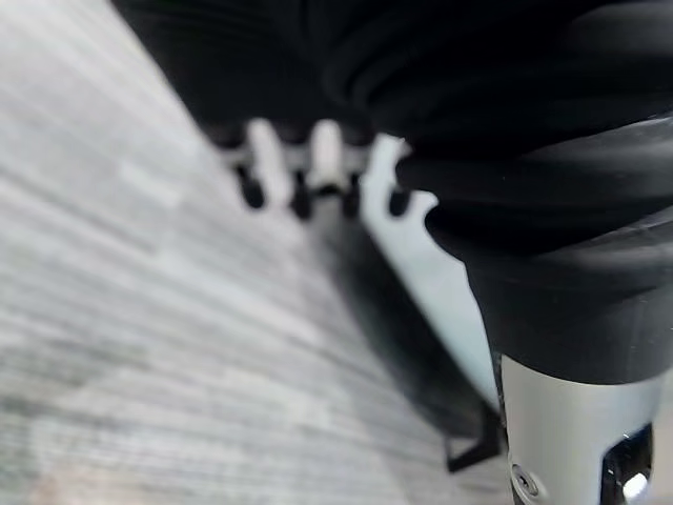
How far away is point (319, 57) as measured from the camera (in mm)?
75

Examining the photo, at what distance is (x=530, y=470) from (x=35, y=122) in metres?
0.49

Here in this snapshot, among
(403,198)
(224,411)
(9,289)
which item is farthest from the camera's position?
(224,411)

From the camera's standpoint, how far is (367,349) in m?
0.61

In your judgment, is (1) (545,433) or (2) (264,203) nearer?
(1) (545,433)

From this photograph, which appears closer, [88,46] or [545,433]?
[545,433]

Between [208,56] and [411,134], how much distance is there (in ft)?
0.17

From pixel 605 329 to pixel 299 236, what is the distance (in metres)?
0.57

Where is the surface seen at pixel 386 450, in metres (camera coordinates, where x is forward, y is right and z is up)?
(0.509, 0.066, -0.277)

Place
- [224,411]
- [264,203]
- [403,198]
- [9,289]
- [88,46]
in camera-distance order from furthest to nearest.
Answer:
[88,46]
[224,411]
[9,289]
[403,198]
[264,203]

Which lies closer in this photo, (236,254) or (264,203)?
(264,203)

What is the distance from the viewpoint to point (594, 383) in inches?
3.29

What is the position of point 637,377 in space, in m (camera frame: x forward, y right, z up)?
(0.080, 0.072, -0.026)

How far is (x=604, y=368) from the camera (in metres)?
0.08

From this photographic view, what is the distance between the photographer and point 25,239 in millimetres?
281

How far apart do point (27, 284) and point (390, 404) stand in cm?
51.0

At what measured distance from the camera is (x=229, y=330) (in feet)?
1.30

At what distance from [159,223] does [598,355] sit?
431 mm

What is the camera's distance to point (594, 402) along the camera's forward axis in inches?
3.40

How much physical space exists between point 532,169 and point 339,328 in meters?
0.53

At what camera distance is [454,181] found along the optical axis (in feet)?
0.24

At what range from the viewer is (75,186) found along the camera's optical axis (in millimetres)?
338

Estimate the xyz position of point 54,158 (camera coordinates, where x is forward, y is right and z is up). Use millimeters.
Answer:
(335, -295, 115)
